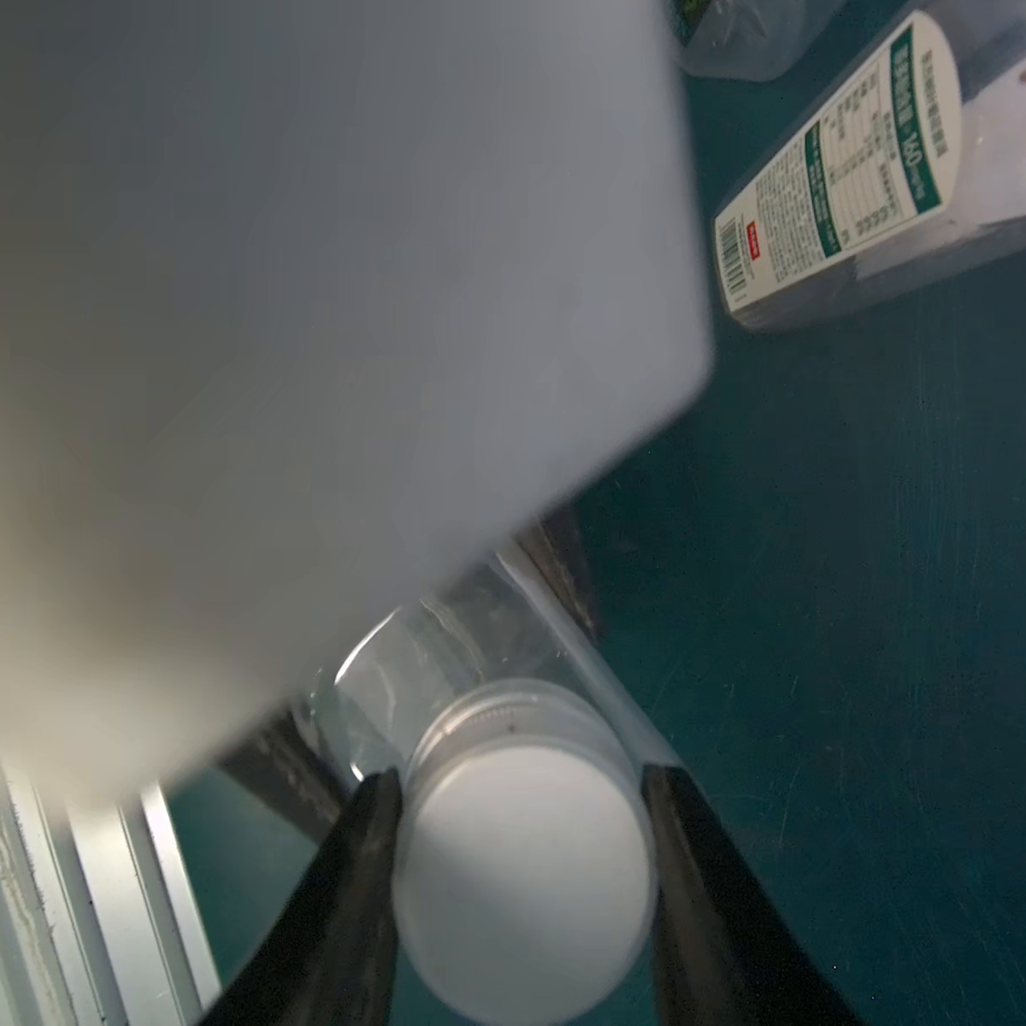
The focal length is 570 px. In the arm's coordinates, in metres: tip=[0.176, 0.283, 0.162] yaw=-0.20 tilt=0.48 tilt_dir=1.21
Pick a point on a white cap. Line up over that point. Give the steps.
White cap: at (527, 860)
Spot straight below the gripper: (506, 807)
Gap right in the picture ≈ 0.002 m
Gap up in the picture ≈ 0.001 m
Picture right, in the arm's axes = (cos(yaw), sin(yaw)) = (cos(-0.20), sin(-0.20)) = (0.980, -0.199)
Picture up, in the arm's axes = (-sin(yaw), cos(yaw)) = (0.199, 0.980)
Move = gap right × picture right + gap up × picture up = 0.002 × (0.980, -0.199) + 0.001 × (0.199, 0.980) = (0.002, 0.001) m
Goal = tip + move = (0.176, 0.283) + (0.002, 0.001) = (0.178, 0.284) m
Length of the move = √(0.002² + 0.001²) = 0.002 m
Lined up before moving (within 0.02 m)? 0.002 < 0.02, so yes
